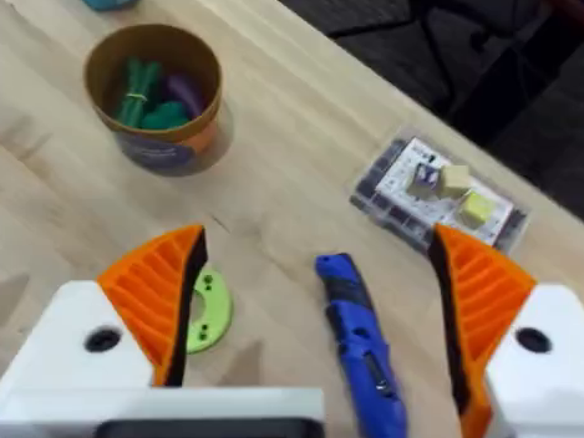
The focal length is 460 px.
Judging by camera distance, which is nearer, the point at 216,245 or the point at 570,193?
the point at 216,245

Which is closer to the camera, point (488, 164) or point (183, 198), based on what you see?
point (183, 198)

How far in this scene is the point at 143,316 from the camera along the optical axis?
134 millimetres

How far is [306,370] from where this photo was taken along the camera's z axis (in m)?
0.477

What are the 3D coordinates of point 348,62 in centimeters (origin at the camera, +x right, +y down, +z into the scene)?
(7.9, -22.1, 63.9)

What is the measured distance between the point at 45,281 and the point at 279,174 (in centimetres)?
27.7

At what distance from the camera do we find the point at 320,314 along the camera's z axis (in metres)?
0.501

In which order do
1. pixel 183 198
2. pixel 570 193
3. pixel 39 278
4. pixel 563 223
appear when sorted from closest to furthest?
pixel 39 278
pixel 183 198
pixel 563 223
pixel 570 193

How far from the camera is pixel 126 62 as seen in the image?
52.5 centimetres

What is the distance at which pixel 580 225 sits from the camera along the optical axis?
0.595 metres

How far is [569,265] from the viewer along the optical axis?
0.570 meters

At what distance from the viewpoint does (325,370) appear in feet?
1.573

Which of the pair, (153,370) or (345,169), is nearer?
(153,370)

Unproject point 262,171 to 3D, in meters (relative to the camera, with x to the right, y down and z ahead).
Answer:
(-0.036, -0.059, 0.557)

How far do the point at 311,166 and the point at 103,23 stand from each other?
334 mm

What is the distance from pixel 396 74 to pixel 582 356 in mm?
1801

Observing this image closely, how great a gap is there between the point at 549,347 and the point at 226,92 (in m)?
0.539

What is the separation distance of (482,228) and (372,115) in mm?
208

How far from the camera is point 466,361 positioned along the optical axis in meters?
0.118

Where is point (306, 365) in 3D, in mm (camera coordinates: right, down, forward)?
(16, 154, 479)

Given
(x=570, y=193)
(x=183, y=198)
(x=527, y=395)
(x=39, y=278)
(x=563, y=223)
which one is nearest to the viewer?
(x=527, y=395)

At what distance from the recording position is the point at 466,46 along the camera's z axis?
186.2 centimetres

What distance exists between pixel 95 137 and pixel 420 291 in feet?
1.381
